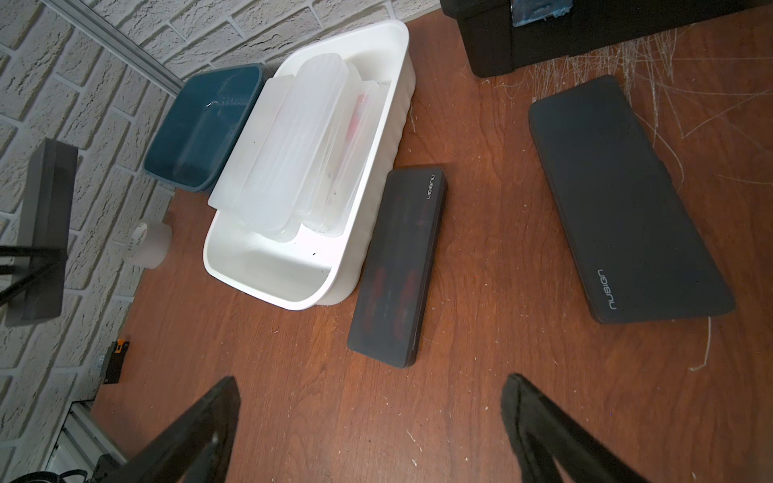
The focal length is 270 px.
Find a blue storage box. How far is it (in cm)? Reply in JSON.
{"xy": [199, 131], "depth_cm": 67.5}
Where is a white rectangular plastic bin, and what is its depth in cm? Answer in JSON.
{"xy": [299, 274], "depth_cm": 36.9}
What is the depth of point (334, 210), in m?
0.330
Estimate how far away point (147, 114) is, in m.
0.678
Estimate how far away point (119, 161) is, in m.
0.635
